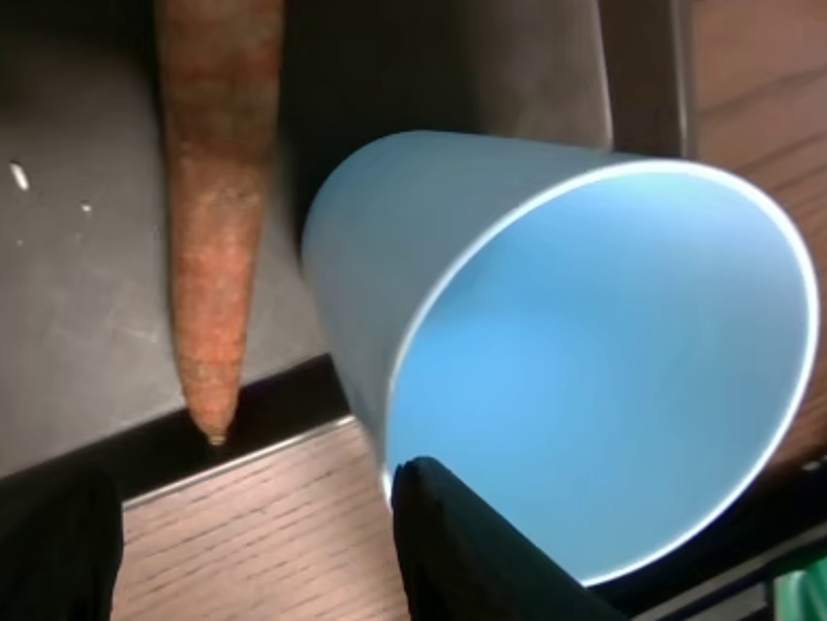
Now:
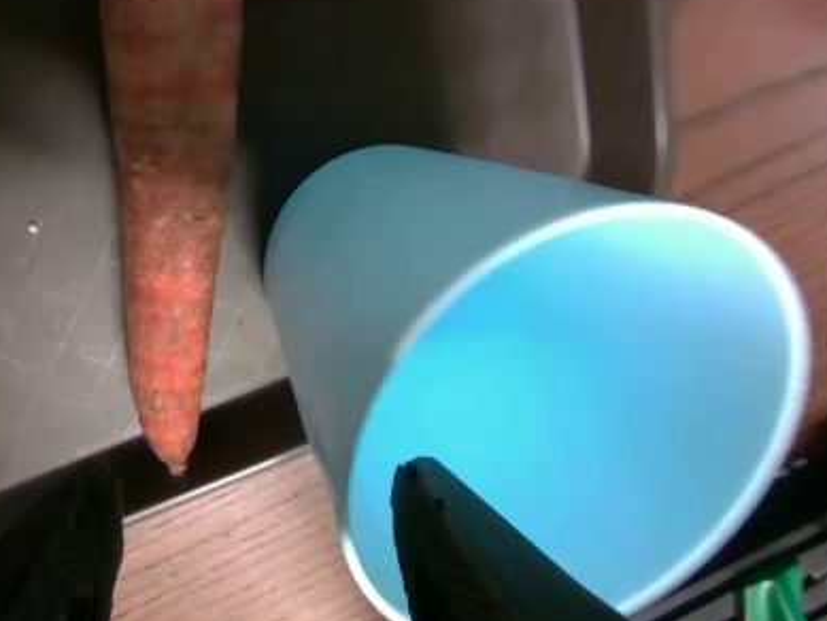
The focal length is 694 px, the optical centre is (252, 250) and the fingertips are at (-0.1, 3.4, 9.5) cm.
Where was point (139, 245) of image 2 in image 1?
[186, 221]
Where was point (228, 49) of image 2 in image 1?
[272, 36]
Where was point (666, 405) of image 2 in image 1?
[686, 367]
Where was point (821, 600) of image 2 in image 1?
out of view
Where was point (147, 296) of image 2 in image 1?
[193, 269]
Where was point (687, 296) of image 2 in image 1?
[704, 259]
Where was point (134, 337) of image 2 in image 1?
[180, 309]
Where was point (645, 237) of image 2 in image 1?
[655, 194]
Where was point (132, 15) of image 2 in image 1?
[185, 4]
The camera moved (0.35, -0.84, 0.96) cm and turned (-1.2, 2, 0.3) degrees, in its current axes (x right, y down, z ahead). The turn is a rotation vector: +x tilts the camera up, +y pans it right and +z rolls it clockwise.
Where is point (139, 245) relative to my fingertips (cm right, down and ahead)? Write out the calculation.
Match in image 1: (186, 221)
Lens distortion: small
Without the rotation = (186, 221) rotated by (1.2, -2, -0.3) degrees = (161, 207)
Disparity in y = 207 - 245 = -38 px
Pixels from centre = 207 - 250 = -43 px
Depth = (focal length · move down - pixels from centre · move ahead) / disparity = (694 · (-0.84) - (-43) · 0.96) / (-38) = (-582.96 - (-41.28)) / (-38) = -541.68 / (-38) = 14.3 cm
Right of the camera = (x - centre x) · depth / focal length = (139 - 252) · 14.3 / 694 = -2.3 cm
Down from the camera = (y - centre y) · depth / focal length = (245 - 250) · 14.3 / 694 = -0.1 cm
From the fingertips = (right, down, depth) - fingertips = (-2.3, -0.1, 14.3) - (-0.1, 3.4, 9.5) = (-2.2, -3.5, 4.8) cm
Is that point where the fingertips would close? no
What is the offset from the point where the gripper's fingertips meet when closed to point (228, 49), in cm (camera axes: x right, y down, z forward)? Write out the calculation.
Match in image 1: (272, 36)
Lens distortion: small
Without the rotation = (272, 36) rotated by (1.2, -2, -0.3) degrees = (247, 20)
Disparity in y = 20 - 49 = -29 px
Pixels from centre = 20 - 250 = -230 px
Depth = (focal length · move down - pixels from centre · move ahead) / disparity = (694 · (-0.84) - (-230) · 0.96) / (-29) = (-582.96 - (-220.8)) / (-29) = -362.16 / (-29) = 12.5 cm
Right of the camera = (x - centre x) · depth / focal length = (228 - 252) · 12.5 / 694 = -0.4 cm
Down from the camera = (y - centre y) · depth / focal length = (49 - 250) · 12.5 / 694 = -3.6 cm
From the fingertips = (right, down, depth) - fingertips = (-0.4, -3.6, 12.5) - (-0.1, 3.4, 9.5) = (-0.3, -7.0, 3.0) cm
Is that point where the fingertips would close? no
